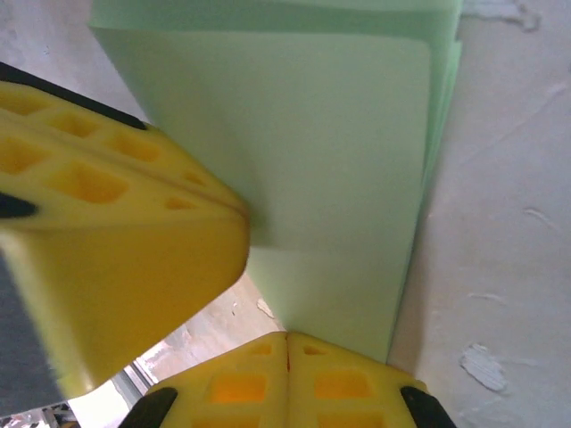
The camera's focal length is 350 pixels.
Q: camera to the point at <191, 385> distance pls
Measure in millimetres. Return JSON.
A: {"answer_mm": 65}
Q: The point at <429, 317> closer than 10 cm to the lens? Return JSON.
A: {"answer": true}
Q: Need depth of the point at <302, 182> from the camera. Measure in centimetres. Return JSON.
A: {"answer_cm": 6.7}
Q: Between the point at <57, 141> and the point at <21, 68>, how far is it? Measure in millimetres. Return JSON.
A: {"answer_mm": 184}
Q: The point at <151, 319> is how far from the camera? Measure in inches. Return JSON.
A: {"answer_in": 2.4}
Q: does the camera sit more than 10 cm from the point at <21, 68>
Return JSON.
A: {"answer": true}
